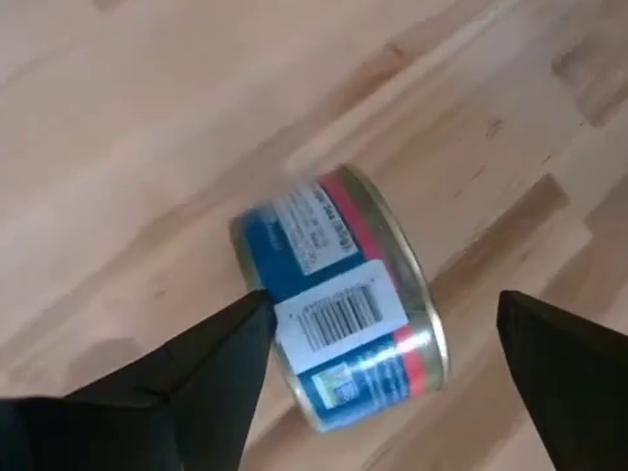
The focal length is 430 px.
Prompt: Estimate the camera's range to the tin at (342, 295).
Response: 0.116 m

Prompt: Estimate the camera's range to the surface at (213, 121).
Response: 0.189 m

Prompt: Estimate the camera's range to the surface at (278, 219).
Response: 0.128 m

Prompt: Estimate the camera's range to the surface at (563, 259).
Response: 0.215 m

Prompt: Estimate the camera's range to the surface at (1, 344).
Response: 0.170 m

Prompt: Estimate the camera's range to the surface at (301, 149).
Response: 0.195 m

